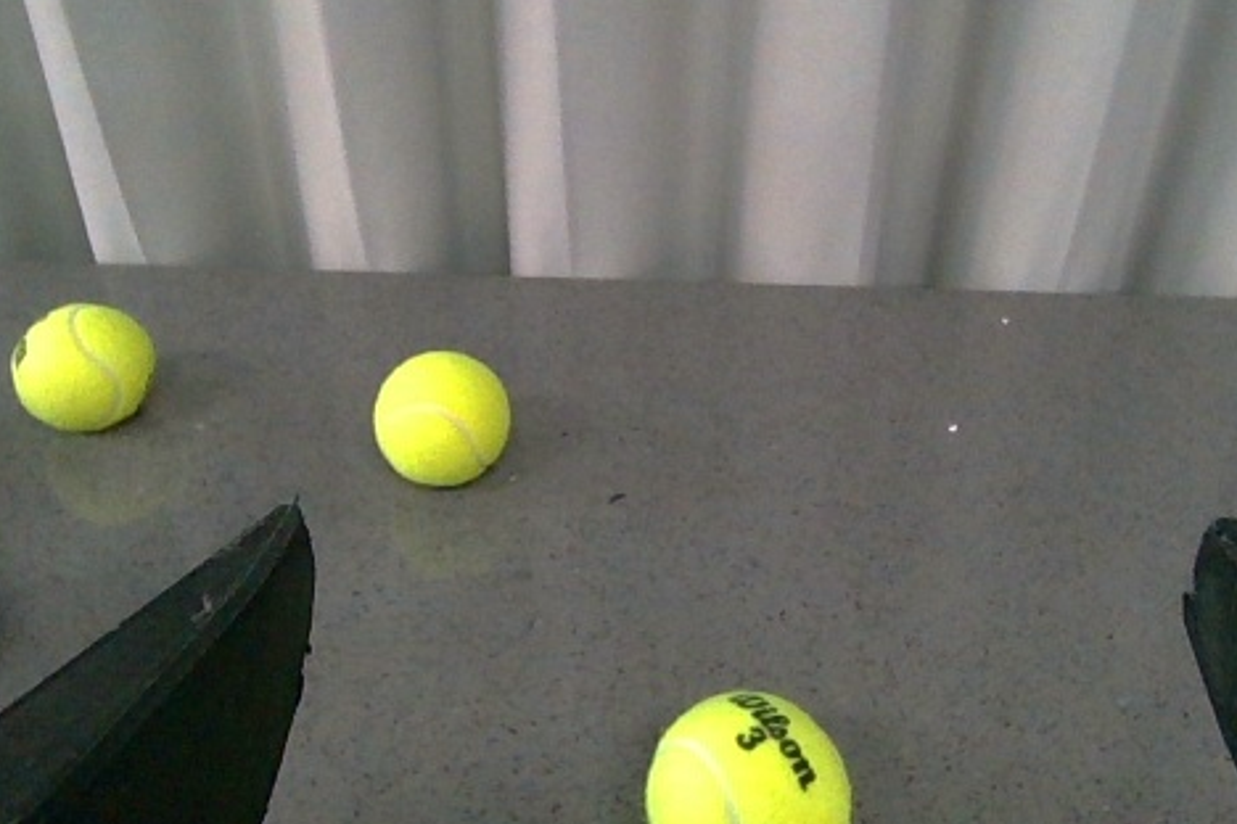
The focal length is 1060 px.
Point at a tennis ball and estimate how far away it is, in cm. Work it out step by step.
Pixel: (749, 796)
Endpoints: (646, 802), (849, 802)
Span in the image = 849 - 646 = 203 px
Real span ≈ 6.5 cm
Depth = focal length * real span / span in the image = 1060 * 6.5 / 203 = 33.9 cm
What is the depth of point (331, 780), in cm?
39.2
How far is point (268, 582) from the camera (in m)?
0.088
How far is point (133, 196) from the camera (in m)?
0.703
